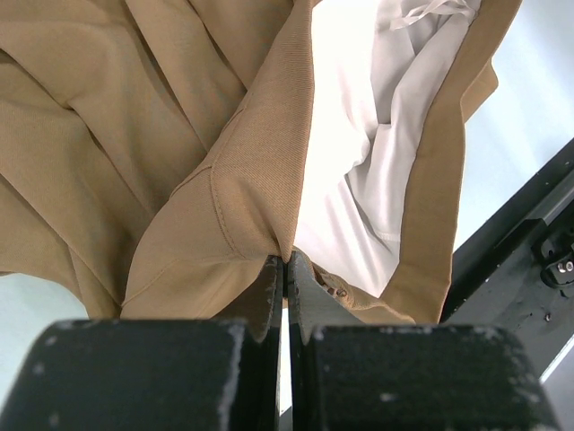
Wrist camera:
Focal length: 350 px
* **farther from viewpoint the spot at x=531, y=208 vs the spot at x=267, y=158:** The spot at x=531, y=208.
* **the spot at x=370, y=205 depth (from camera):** 0.264 m.
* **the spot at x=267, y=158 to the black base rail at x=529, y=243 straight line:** 0.337 m.
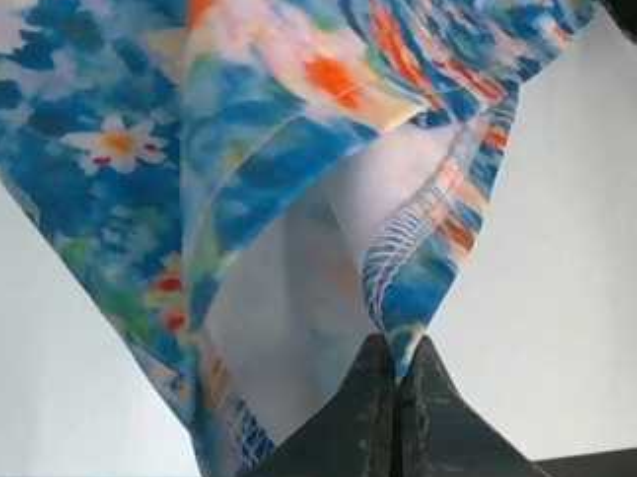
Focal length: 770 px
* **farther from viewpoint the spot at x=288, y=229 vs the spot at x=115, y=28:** The spot at x=115, y=28.
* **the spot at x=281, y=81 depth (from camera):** 0.160 m.
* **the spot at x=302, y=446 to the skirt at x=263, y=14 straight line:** 0.110 m.
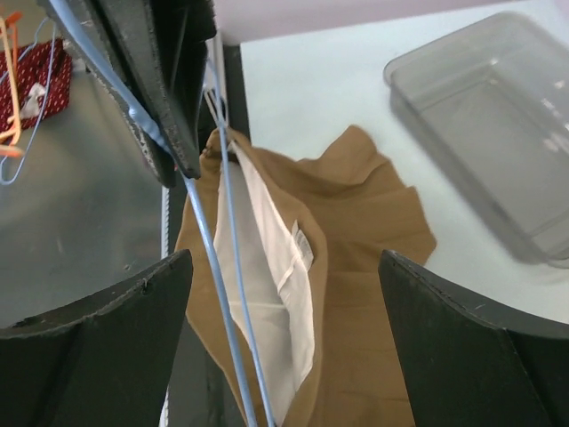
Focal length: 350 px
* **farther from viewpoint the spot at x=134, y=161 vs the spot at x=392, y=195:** The spot at x=134, y=161.
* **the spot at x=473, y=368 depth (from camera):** 0.073 m.
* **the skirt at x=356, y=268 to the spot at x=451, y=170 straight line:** 0.221 m.
